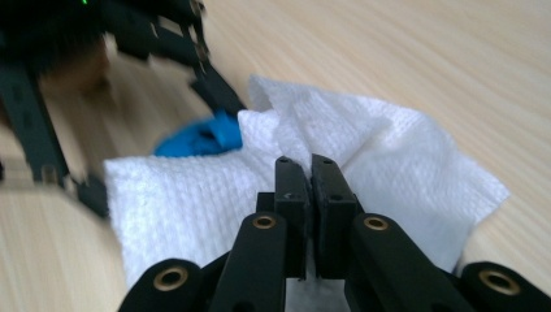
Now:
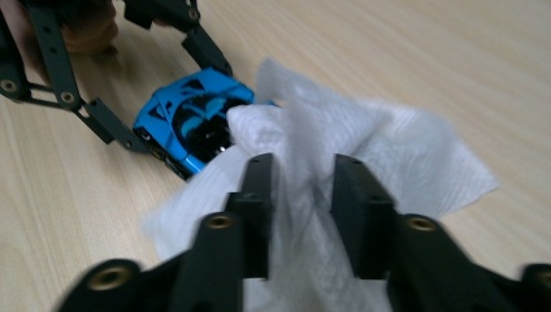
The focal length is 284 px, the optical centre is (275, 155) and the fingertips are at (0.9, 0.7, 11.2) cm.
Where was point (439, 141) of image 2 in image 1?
[505, 198]
